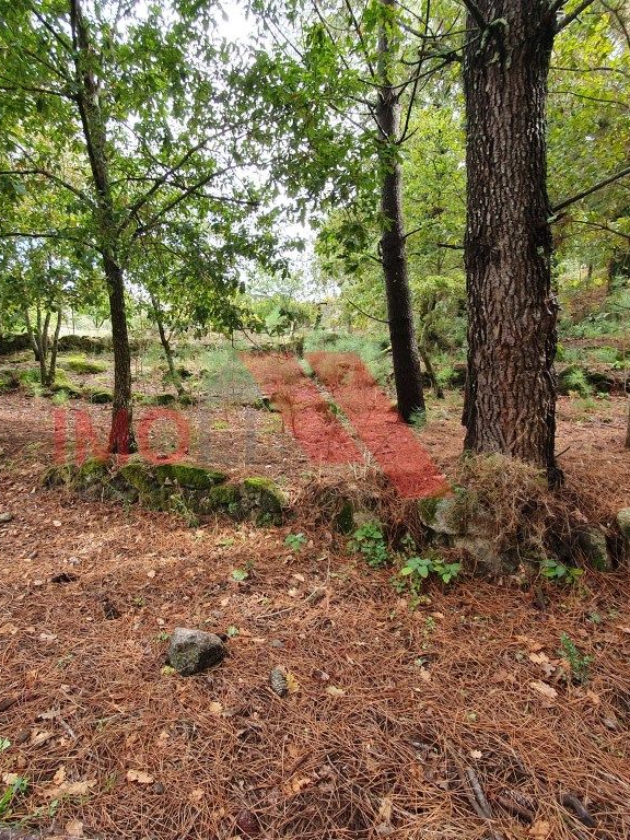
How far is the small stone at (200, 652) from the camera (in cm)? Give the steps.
Edges: (166, 651), (226, 651)
Actual size ≈ 31.9 cm
Size in pixels = 226 - 166 = 60 px
Focal length ≈ 410 px
Depth = focal length · actual size / size in pixels = 410 · 31.9 / 60 = 218.0 cm
